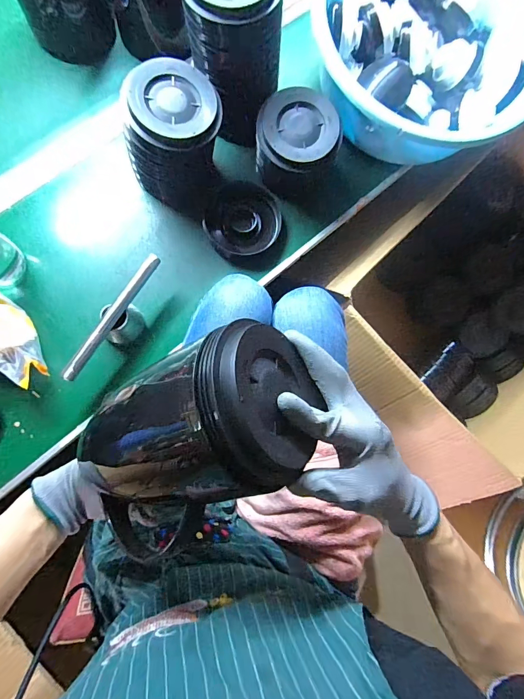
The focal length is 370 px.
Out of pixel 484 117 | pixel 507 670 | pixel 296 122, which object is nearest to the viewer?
pixel 507 670

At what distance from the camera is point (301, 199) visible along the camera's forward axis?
0.610 m

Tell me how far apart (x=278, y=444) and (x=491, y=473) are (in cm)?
57.2

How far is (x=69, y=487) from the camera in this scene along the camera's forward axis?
350 millimetres

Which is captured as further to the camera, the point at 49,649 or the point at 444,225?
the point at 444,225

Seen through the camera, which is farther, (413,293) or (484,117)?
(413,293)

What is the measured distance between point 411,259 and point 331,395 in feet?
2.481

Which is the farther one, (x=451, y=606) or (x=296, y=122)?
(x=296, y=122)

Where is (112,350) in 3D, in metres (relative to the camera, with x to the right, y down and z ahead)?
(-0.225, 0.002, 0.558)

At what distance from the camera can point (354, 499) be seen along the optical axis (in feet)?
0.922

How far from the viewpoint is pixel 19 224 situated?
0.553m

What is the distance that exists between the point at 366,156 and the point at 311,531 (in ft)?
1.905

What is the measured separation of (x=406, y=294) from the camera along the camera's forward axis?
97.2 cm

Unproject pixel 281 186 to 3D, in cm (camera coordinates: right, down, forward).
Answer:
(3.1, -26.4, 60.0)

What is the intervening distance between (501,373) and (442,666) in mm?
830

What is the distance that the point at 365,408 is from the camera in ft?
1.023

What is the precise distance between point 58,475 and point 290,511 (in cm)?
26.8

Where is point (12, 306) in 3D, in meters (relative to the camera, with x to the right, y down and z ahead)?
(-0.351, -0.061, 0.521)

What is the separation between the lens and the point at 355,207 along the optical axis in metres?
0.628

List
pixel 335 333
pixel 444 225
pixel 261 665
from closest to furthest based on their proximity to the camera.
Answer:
pixel 261 665 → pixel 335 333 → pixel 444 225

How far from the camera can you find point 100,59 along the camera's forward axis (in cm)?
61.0

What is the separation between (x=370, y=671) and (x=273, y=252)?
0.522 metres

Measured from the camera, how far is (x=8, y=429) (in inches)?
20.51
